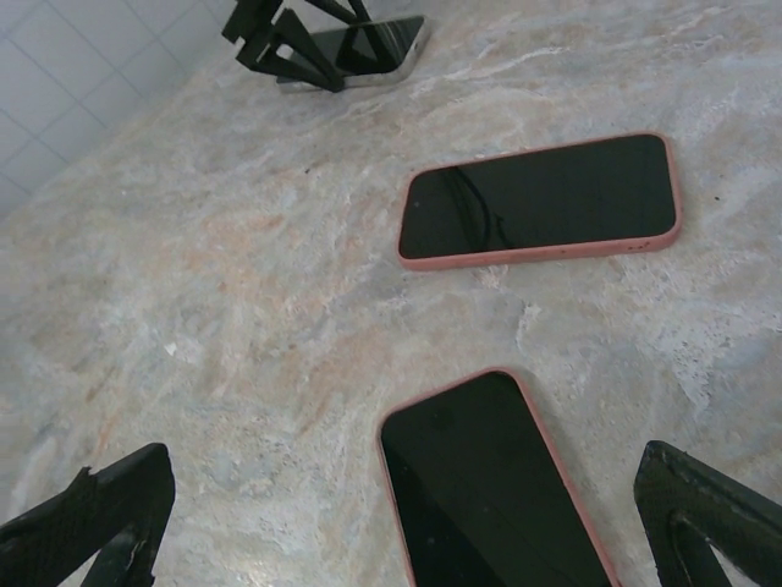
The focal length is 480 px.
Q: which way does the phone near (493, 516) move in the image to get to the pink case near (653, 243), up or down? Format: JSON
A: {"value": "up"}
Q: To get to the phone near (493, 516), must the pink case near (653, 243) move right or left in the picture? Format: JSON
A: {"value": "left"}
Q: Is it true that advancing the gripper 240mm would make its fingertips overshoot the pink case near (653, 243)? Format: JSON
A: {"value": true}
